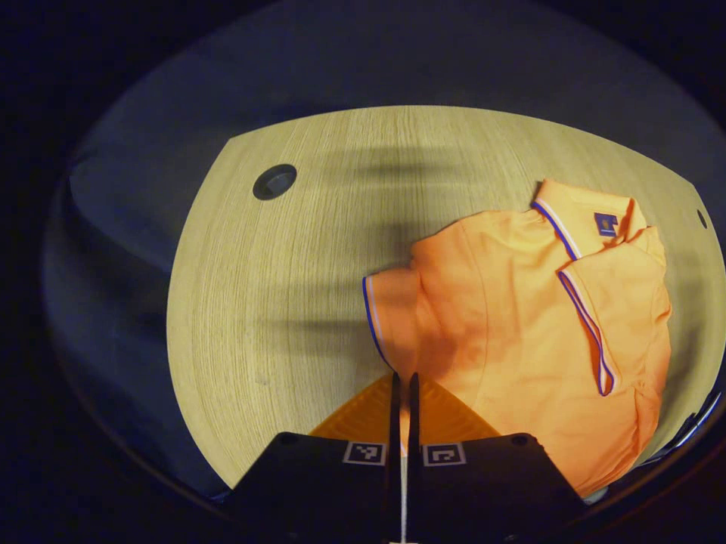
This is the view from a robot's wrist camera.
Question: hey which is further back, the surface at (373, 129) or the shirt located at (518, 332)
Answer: surface at (373, 129)

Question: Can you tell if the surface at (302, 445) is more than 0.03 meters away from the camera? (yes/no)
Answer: yes

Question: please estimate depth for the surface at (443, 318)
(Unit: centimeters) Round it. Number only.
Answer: 17

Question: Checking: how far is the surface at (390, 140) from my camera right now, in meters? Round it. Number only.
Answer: 0.25

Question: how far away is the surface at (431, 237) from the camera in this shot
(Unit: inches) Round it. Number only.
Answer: 8

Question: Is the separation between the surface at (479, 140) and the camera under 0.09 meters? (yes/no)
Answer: no

